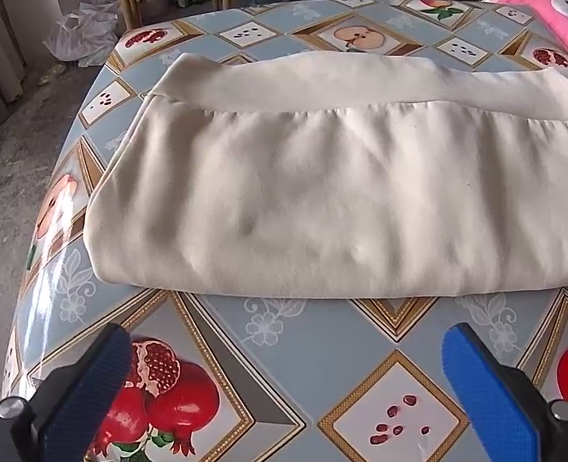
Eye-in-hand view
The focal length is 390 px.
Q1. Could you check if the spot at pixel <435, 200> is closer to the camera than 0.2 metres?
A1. No

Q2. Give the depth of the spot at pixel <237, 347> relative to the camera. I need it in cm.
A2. Approximately 23.2 centimetres.

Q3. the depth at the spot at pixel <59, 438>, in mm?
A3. It's about 64 millimetres away.

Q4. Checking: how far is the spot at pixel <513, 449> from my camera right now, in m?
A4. About 0.065 metres.

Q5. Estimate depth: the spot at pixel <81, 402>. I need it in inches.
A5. Roughly 3.0 inches.

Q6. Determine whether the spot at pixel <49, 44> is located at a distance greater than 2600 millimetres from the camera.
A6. No

